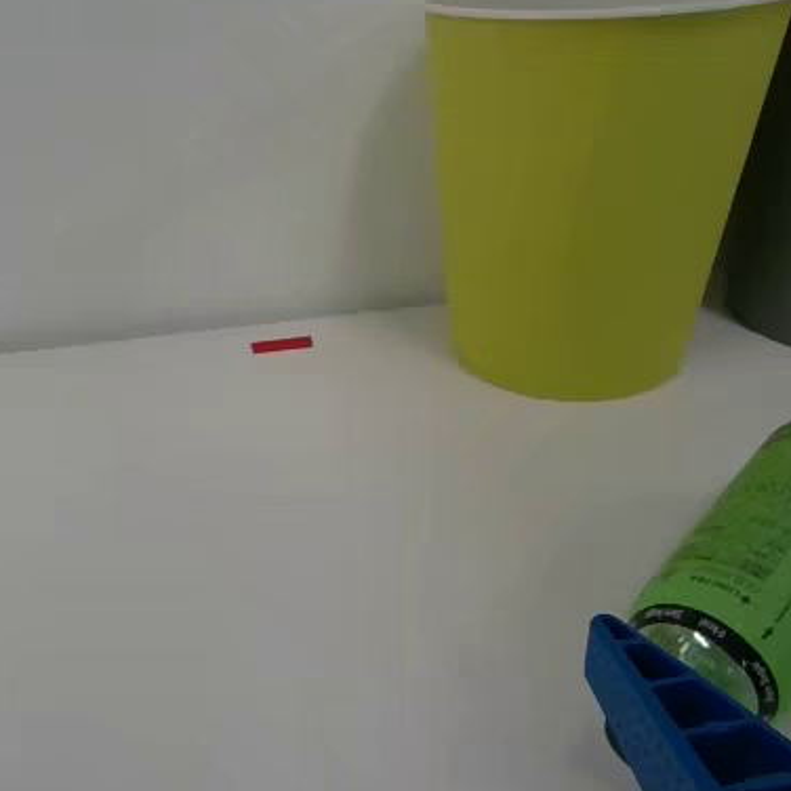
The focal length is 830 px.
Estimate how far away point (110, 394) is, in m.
0.586
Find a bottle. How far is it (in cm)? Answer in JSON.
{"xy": [743, 566], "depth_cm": 30.5}
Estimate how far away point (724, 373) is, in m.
0.541
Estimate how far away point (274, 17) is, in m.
0.554
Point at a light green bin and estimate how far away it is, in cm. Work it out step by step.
Position in the image: (594, 221)
Edges: (439, 199), (739, 177)
Span in the image = √((739 − 439)² + (199 − 177)²) = 301 px
Physical span ≈ 17.0 cm
Distance = focal length × physical span ÷ span in the image = 830 × 17.0 ÷ 301 = 46.9 cm
